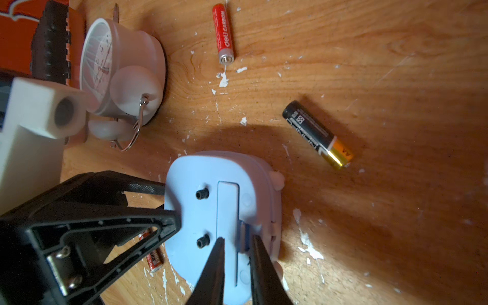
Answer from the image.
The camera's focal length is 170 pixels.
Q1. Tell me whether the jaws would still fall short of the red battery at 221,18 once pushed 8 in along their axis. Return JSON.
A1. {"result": false}

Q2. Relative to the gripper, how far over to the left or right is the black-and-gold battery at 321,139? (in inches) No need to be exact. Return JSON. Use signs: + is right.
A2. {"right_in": 2}

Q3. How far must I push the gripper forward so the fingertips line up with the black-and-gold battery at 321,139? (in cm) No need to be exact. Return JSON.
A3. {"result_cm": 3}

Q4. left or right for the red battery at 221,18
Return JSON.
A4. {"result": "left"}

